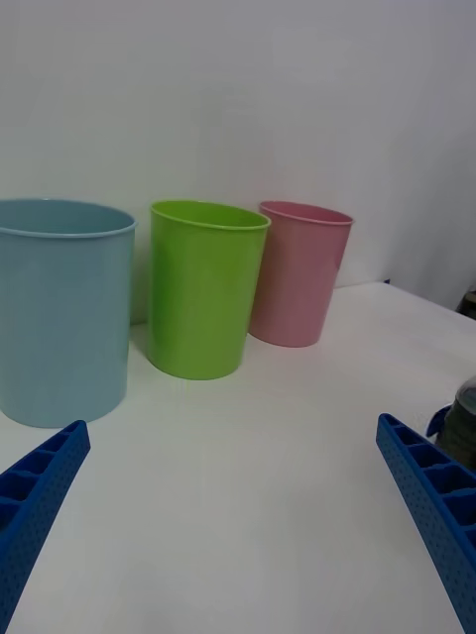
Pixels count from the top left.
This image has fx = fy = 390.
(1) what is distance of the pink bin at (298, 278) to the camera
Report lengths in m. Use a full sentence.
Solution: The pink bin at (298, 278) is at a depth of 0.590 m.
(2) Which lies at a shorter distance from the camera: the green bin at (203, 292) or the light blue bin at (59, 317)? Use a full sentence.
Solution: Depth-wise, of the green bin at (203, 292) and the light blue bin at (59, 317), the nearer is the light blue bin.
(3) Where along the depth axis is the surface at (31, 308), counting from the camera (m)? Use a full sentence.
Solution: The camera sees the surface at (31, 308) at a depth of 0.354 m.
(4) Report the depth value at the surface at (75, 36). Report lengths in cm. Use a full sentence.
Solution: The z-distance from the camera to the surface at (75, 36) is 43.0 cm.
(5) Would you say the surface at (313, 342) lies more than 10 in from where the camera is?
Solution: Yes
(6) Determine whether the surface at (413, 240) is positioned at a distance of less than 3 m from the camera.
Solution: Yes
